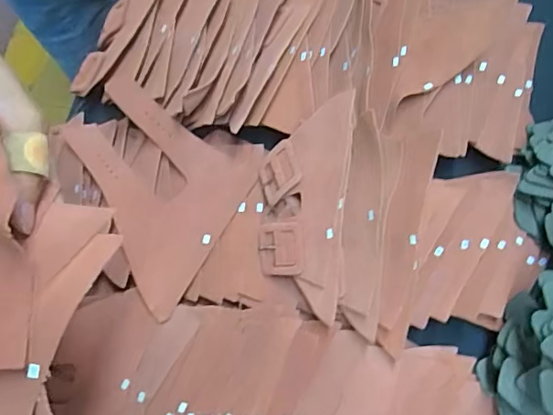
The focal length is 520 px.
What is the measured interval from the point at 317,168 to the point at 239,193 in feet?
0.31

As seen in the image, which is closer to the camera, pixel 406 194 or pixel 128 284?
pixel 406 194

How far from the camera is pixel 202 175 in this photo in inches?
19.40

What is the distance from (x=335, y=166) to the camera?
16.44 inches

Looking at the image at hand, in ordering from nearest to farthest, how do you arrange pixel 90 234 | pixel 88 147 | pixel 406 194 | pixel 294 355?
pixel 90 234
pixel 406 194
pixel 294 355
pixel 88 147

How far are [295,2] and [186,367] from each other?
0.35 metres

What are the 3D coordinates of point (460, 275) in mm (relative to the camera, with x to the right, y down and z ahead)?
(161, 60, 442)

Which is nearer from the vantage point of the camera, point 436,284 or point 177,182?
point 436,284

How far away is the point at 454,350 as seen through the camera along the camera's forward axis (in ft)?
1.44

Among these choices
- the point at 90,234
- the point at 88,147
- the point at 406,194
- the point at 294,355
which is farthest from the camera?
the point at 88,147

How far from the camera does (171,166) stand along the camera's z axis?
48.8 cm

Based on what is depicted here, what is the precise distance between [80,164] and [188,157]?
0.10 metres

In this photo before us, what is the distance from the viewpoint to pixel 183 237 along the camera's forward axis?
1.511 feet

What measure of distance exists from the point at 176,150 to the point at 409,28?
244mm

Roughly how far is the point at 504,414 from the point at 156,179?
35.9 cm

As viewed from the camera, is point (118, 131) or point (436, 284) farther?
point (118, 131)

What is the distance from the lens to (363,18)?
0.48m

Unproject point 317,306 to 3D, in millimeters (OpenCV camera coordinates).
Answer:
(34, 83, 429)

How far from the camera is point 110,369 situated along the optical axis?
0.43 m

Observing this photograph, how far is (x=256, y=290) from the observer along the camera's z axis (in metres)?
0.47

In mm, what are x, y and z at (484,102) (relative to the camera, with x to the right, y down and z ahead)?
(202, -101, 488)

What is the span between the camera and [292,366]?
43.3 cm

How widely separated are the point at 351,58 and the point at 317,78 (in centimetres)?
3.7
